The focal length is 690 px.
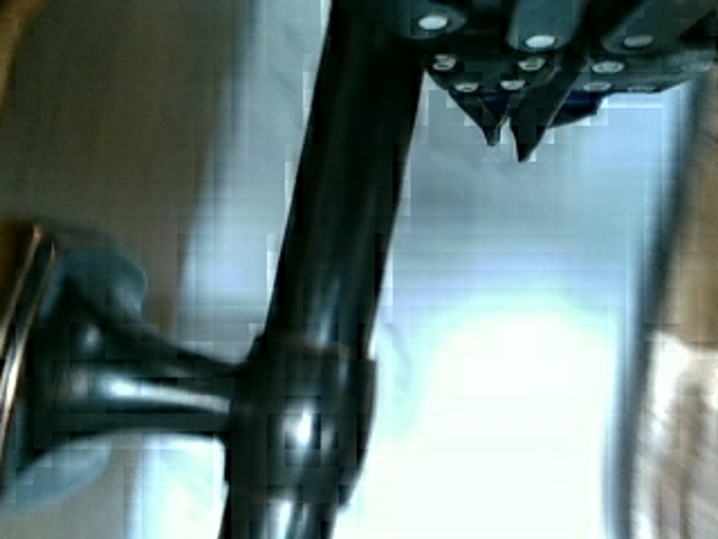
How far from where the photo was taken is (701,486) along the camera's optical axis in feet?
0.62

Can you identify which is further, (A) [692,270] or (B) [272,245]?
(B) [272,245]

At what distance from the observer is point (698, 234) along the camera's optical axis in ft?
0.63

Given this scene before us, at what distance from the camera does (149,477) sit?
21.1 centimetres

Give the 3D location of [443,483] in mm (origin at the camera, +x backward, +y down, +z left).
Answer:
(-206, 64, -25)

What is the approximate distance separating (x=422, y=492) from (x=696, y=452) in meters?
0.08

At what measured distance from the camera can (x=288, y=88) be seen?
0.22 meters

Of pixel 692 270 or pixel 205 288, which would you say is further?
pixel 205 288

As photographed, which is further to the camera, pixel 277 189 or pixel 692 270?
pixel 277 189

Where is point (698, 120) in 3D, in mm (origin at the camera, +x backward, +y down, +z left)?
(-203, -44, -101)

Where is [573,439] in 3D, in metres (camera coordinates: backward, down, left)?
(-0.204, 0.050, -0.063)

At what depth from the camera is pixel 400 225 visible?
21.8 cm

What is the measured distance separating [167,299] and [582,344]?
12.6 cm

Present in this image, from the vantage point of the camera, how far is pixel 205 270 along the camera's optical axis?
220 mm

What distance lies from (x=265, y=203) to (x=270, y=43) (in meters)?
0.05

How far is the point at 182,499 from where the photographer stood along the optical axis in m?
0.21

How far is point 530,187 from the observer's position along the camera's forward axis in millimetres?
215

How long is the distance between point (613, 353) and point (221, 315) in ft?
0.40

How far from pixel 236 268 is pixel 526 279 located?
90mm

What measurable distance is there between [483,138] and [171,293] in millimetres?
108

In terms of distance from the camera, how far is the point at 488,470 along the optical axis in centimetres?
20.5
